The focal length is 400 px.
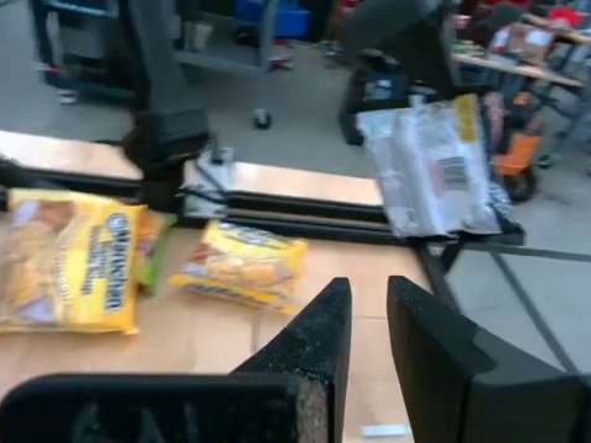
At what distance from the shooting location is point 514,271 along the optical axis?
6.662ft

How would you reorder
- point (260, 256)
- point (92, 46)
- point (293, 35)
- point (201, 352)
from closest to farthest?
point (201, 352) → point (260, 256) → point (92, 46) → point (293, 35)

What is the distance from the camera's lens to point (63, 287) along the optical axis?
1.245 ft

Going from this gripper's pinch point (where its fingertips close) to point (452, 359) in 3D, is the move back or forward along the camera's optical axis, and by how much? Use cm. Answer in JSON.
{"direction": "back", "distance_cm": 4.7}

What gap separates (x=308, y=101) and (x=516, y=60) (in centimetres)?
165.5

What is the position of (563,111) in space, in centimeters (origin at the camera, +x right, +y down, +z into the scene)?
(223.8, -92.2, 312.7)

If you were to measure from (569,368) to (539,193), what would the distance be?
1.638m

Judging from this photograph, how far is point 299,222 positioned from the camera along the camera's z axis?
0.570 metres

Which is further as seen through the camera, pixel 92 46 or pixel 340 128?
pixel 340 128

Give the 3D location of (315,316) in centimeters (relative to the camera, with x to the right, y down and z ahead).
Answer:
(0.4, 1.9, 7.8)

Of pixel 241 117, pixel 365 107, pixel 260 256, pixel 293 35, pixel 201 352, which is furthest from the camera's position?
pixel 293 35

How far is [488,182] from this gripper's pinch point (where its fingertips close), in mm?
245

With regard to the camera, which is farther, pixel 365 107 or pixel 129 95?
pixel 129 95

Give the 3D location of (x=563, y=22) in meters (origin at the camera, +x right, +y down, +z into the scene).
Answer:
(2.294, -1.706, 3.204)

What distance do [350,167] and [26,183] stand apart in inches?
85.58

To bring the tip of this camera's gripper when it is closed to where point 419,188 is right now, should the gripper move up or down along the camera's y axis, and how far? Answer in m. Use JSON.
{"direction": "up", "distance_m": 0.047}

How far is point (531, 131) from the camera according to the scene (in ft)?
8.293

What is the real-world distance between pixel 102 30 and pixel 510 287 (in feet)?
8.667

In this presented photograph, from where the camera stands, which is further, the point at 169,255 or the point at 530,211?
the point at 530,211

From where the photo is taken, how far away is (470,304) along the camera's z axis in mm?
1781

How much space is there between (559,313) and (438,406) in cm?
221.7

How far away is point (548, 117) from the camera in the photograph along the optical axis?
11.064 feet

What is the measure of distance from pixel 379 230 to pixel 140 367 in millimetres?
361

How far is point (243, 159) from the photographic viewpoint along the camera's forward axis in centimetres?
235.2

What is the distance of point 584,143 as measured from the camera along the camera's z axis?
146.48 inches

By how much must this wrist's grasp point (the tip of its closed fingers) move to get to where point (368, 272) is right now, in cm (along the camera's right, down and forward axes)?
(8.1, 5.0, 42.5)

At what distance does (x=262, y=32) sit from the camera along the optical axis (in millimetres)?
2442
